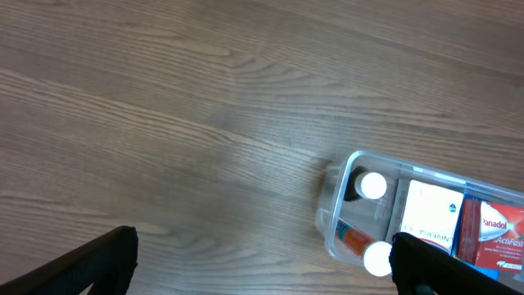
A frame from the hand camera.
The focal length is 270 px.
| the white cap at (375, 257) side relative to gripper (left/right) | right |
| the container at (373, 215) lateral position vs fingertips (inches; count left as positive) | -6.7 |
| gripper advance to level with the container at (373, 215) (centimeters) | 25.2 |
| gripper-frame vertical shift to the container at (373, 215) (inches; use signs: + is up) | -8.0 |
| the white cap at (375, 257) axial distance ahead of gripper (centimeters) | 11.9 |
